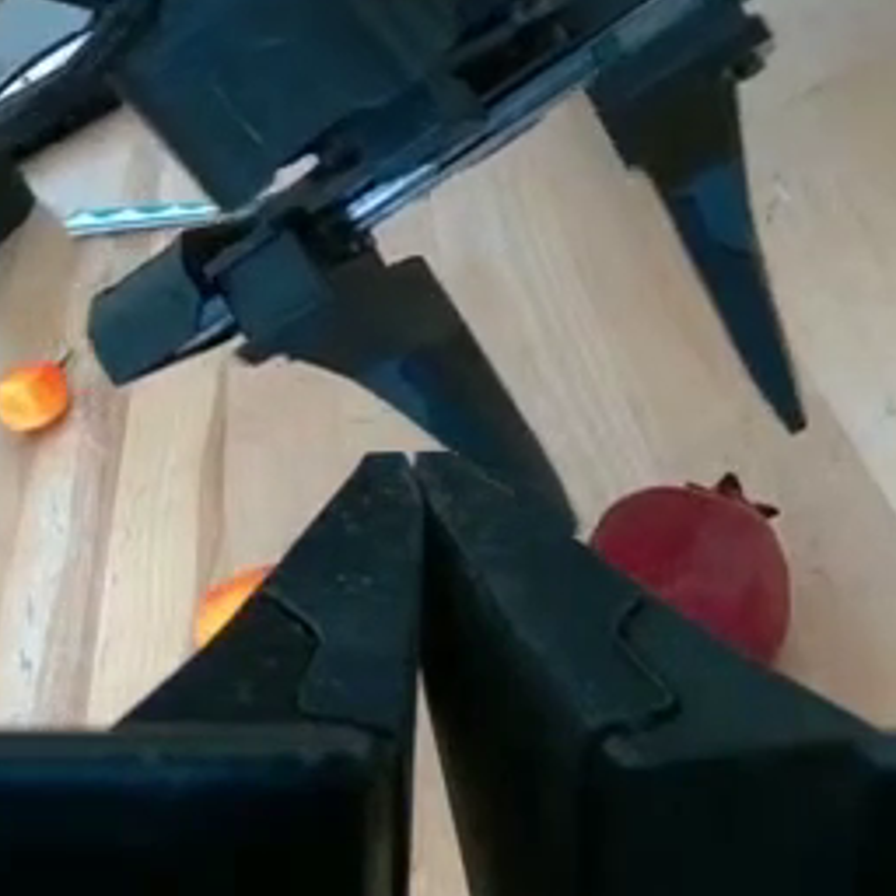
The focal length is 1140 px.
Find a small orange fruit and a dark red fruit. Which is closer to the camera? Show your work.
Small orange fruit: pixel (29, 390), depth ≈ 47.5 cm
Dark red fruit: pixel (684, 537), depth ≈ 24.4 cm
Depths: 24.4 < 47.5
Closer: dark red fruit
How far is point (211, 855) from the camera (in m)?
0.035
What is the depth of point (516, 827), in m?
0.072
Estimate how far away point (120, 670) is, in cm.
35.8
